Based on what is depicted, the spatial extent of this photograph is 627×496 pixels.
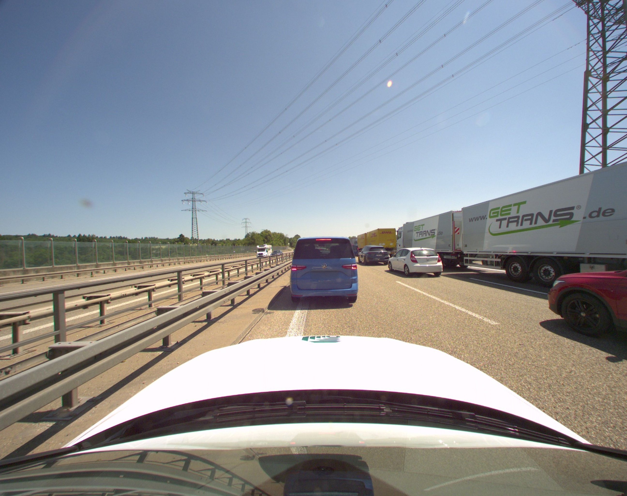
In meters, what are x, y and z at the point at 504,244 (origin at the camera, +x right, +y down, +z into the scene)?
(8.10, -0.10, 10.18)

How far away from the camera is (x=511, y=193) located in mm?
9639

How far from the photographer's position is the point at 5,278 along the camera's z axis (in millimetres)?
16741

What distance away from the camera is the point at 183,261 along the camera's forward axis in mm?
38458

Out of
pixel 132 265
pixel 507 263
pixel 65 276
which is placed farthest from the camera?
pixel 132 265

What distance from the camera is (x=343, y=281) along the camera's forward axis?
20.2ft

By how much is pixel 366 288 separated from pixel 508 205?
23.5 feet

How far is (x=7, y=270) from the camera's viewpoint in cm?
1782

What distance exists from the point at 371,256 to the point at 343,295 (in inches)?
548

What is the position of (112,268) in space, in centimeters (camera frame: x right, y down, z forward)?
(-2223, 235, 2534)

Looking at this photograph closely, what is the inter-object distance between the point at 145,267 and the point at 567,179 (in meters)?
39.8

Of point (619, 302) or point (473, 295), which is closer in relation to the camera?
point (619, 302)

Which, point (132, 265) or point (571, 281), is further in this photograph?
point (132, 265)

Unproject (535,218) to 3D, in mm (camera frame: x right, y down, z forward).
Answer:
(8111, -1035, 8755)

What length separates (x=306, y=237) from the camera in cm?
649

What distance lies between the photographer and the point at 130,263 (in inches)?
1150

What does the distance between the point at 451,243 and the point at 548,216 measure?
241 inches

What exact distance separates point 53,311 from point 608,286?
28.9 feet

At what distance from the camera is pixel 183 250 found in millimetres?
40967

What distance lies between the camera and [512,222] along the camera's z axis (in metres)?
9.72

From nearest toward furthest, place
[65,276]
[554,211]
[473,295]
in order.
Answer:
[473,295]
[554,211]
[65,276]

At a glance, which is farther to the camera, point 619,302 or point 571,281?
point 571,281

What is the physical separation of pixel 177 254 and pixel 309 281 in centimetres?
4030
